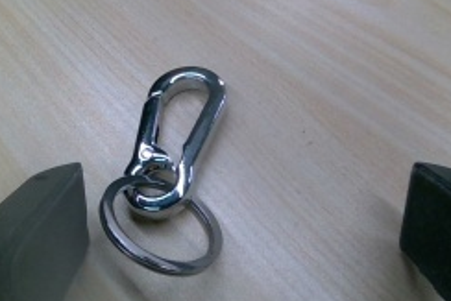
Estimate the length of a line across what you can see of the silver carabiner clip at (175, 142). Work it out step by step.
Real size ≈ 1.9 cm
Opposite edges: (139, 129), (199, 152)
Apparent size = √((199 - 139)² + (152 - 129)²) = 64 px
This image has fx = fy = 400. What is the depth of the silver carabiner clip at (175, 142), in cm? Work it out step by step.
Distance from the camera = focal length × real size / apparent size = 400 × 1.9 / 64 = 11.9 cm
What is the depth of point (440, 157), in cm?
11.4
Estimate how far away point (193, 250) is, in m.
0.103
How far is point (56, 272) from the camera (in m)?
0.075
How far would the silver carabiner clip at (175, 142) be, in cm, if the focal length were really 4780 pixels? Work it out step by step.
Distance from the camera = focal length × real size / apparent size = 4780 × 1.9 / 64 = 141.9 cm
